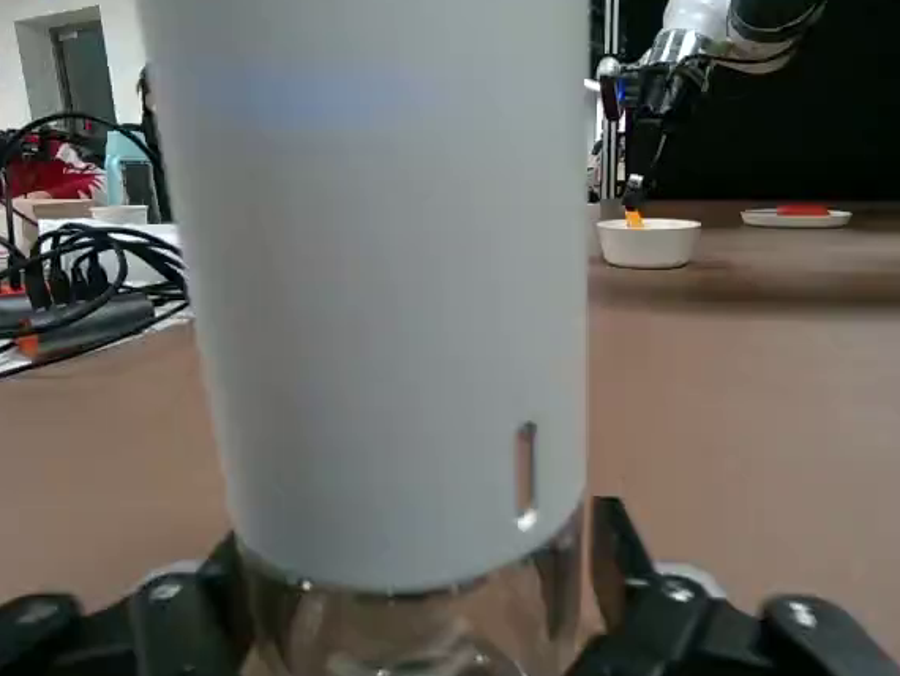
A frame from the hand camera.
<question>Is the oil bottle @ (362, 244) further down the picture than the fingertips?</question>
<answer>no</answer>
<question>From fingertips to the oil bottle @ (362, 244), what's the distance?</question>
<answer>~3.9 in</answer>
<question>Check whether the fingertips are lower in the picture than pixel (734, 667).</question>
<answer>no</answer>
